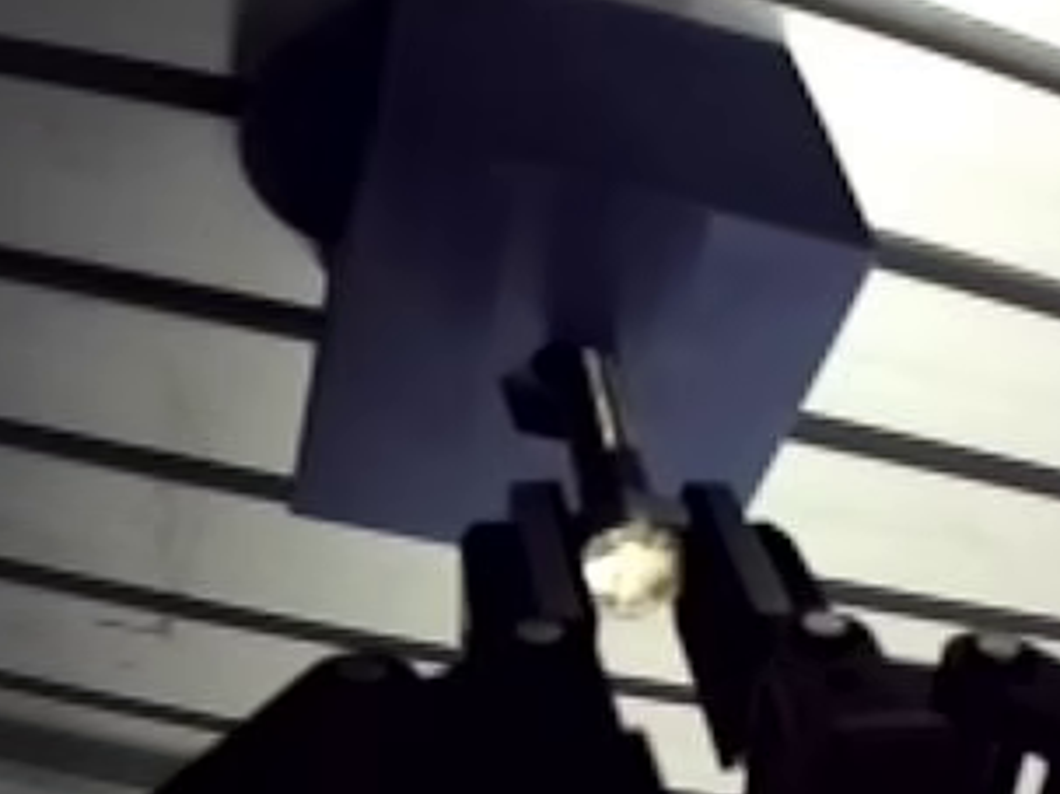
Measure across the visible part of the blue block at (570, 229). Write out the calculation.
True size ~ 8.1 cm
Opposite edges: (323, 266), (849, 188)
Apparent size = sqrt((849 - 323)**2 + (266 - 188)**2) = 532 px
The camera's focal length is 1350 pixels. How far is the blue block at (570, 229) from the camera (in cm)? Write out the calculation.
Depth = focal length * true size / apparent size = 1350 * 8.1 / 532 = 20.6 cm
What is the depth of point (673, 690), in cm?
36.5
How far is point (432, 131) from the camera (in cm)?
18.1
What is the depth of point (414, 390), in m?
0.206
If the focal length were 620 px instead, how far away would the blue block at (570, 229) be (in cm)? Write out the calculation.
Depth = focal length * true size / apparent size = 620 * 8.1 / 532 = 9.4 cm
